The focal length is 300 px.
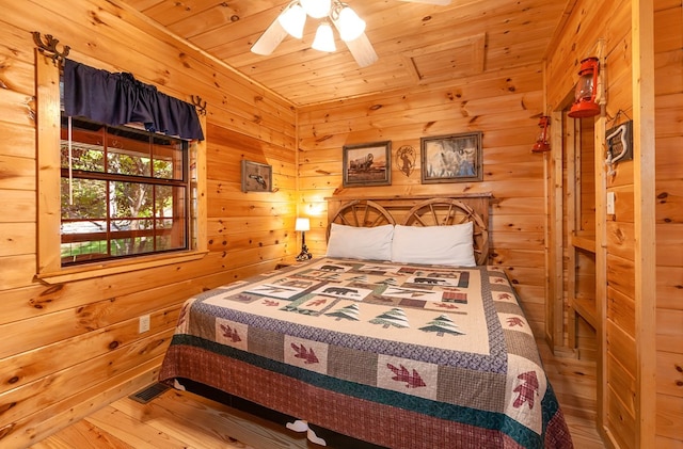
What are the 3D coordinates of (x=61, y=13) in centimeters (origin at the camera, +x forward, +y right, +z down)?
(166, -155, -117)

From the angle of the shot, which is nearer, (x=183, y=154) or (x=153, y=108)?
(x=153, y=108)

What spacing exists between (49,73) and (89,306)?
1.31 m

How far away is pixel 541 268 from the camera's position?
2758 mm

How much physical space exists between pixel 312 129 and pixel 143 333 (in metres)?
2.78

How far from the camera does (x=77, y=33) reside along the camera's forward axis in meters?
1.73

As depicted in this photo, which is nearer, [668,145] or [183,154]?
[668,145]

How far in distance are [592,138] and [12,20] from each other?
12.4 ft

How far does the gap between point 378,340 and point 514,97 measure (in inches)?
110

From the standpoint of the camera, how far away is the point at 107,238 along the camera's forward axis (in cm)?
198

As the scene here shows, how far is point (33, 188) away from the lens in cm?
156

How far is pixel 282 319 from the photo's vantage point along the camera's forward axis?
1.40 metres

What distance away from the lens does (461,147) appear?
3.03m

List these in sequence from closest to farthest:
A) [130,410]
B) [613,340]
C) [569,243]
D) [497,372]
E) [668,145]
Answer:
[497,372] < [668,145] < [613,340] < [130,410] < [569,243]

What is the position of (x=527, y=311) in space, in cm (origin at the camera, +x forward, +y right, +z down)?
(280, 174, 82)

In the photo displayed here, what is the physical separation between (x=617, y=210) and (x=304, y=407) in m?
1.68

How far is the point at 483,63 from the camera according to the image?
273 cm

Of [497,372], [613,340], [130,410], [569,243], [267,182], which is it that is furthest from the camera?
[267,182]

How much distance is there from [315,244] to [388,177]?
1243 millimetres

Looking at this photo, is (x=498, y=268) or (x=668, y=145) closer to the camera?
(x=668, y=145)

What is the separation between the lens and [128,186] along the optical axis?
6.93ft

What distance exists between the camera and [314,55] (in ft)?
8.48

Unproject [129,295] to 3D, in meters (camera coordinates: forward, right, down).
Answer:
(1.98, -1.40, 0.47)
